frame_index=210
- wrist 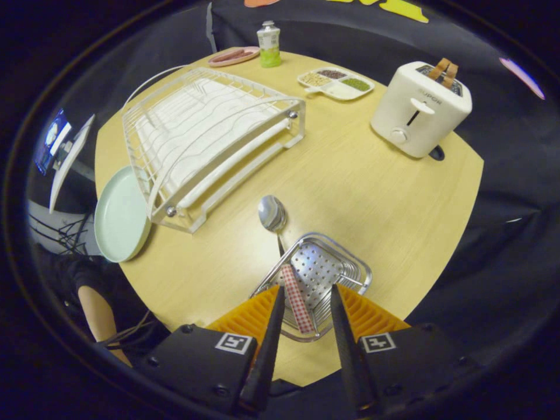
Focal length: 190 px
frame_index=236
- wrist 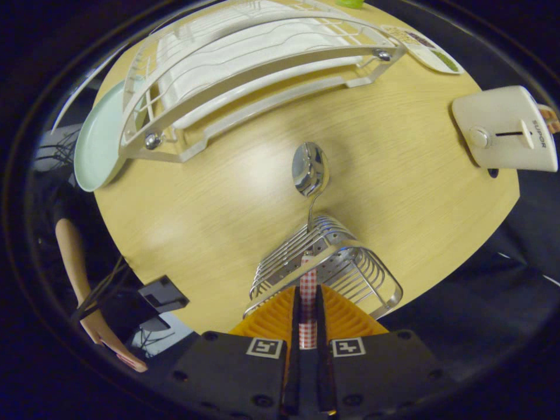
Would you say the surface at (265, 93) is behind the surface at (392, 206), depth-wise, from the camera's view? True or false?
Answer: false
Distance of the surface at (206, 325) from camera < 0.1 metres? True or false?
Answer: false
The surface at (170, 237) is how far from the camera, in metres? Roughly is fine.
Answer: ~0.20 metres
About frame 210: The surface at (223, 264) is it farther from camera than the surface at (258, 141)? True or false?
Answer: false
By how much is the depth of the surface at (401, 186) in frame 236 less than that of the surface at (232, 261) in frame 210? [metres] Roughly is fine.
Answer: 0.04 metres
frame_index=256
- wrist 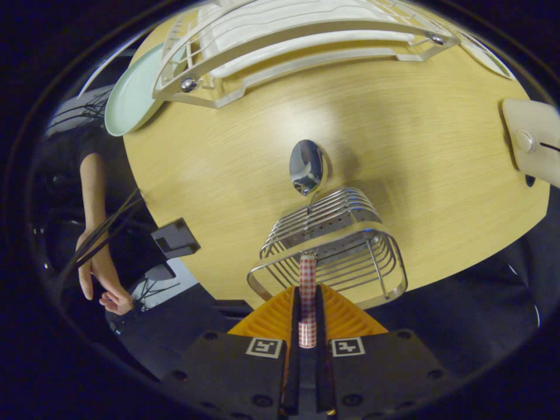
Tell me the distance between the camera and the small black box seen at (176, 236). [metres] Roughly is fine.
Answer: ~0.25 metres
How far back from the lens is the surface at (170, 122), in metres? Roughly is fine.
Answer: ~0.19 metres
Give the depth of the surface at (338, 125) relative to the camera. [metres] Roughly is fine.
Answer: ~0.16 metres
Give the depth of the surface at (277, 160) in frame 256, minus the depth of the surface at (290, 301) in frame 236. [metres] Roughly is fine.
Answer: 0.07 metres
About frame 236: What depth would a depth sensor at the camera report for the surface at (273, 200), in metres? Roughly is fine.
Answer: ~0.20 metres
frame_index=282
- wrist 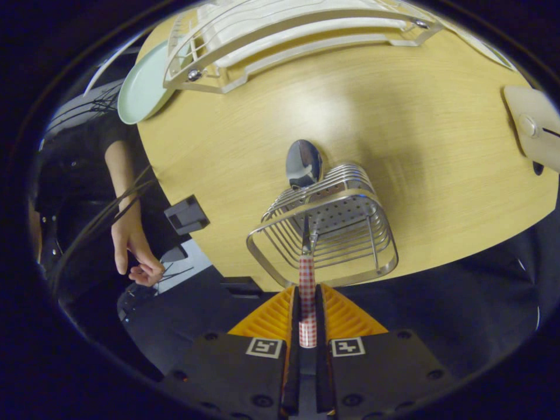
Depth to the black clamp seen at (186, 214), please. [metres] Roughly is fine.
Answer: ~0.28 metres
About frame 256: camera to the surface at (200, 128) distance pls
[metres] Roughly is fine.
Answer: ~0.19 metres
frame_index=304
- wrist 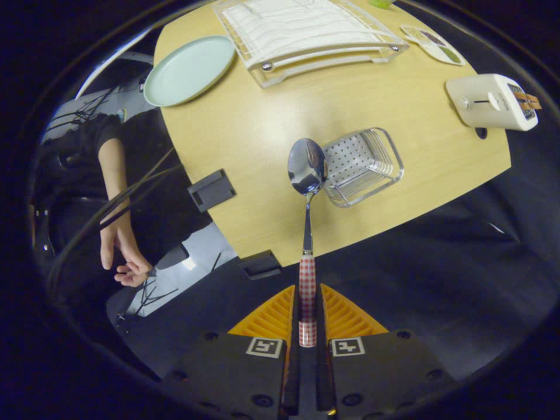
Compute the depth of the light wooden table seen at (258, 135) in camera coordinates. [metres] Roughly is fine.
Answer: ~0.28 metres
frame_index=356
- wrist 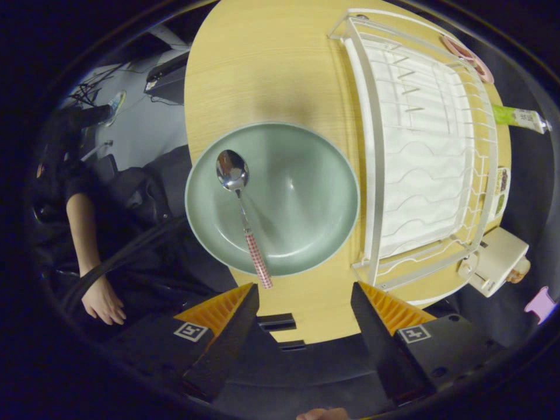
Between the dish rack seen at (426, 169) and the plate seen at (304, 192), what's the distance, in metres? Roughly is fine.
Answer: ~0.24 metres
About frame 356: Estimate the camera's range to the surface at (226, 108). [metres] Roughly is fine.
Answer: ~0.19 metres
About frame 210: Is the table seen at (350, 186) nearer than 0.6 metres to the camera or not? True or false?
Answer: true
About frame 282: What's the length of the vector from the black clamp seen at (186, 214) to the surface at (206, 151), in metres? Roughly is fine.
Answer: ~0.12 metres
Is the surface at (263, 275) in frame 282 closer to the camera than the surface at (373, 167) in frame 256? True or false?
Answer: false
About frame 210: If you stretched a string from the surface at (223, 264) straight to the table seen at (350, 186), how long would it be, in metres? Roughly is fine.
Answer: ~0.23 metres
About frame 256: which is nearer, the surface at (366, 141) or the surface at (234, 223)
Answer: the surface at (366, 141)
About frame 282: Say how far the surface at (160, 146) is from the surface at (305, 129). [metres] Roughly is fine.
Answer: ~0.23 metres
